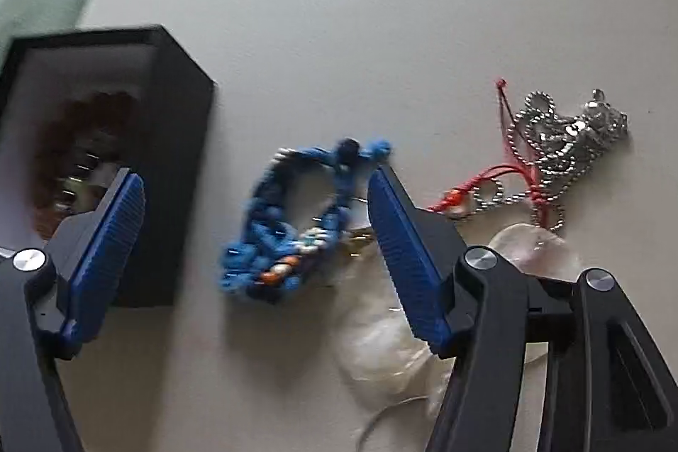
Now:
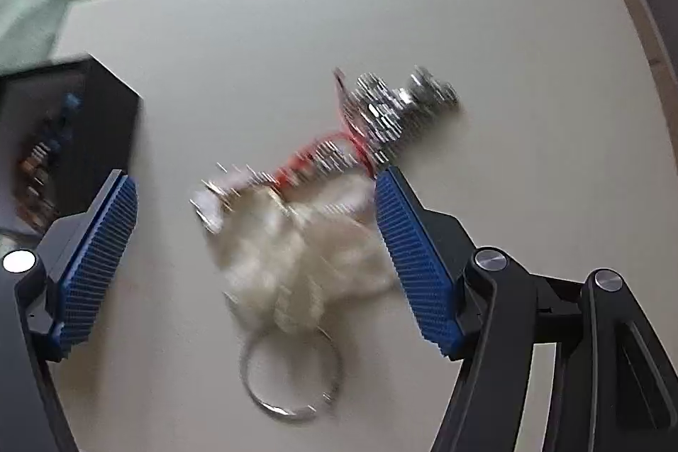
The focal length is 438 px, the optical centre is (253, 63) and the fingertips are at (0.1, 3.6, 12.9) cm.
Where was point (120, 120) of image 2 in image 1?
[195, 115]
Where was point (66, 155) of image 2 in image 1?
[127, 155]
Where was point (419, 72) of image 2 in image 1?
[593, 92]
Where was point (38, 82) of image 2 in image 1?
[75, 52]
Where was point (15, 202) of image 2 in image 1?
[33, 209]
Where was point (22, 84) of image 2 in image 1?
[49, 53]
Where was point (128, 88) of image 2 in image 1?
[203, 71]
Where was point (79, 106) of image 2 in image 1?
[143, 88]
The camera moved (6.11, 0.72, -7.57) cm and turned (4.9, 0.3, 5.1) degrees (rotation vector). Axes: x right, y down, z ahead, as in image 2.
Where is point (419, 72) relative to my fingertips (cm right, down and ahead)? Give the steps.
In image 1: (593, 92)
Lens distortion: too large to triangulate
Depth by eye ≈ 22.7 cm
Right of the camera ≈ 9.1 cm
Down from the camera ≈ 0.5 cm
From the fingertips = (right, down, depth) - fingertips = (9.1, 0.5, 22.7) - (0.1, 3.6, 12.9) = (9.0, -3.1, 9.8) cm
Would closing now pinch that exact spot? no
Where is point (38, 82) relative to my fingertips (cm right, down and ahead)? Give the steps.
In image 1: (75, 52)
Lens distortion: too large to triangulate
Depth by eye ≈ 29.2 cm
Right of the camera ≈ -15.7 cm
Down from the camera ≈ 1.4 cm
From the fingertips = (right, down, depth) - fingertips = (-15.7, 1.4, 29.2) - (0.1, 3.6, 12.9) = (-15.8, -2.2, 16.3) cm
Would closing now pinch that exact spot? no
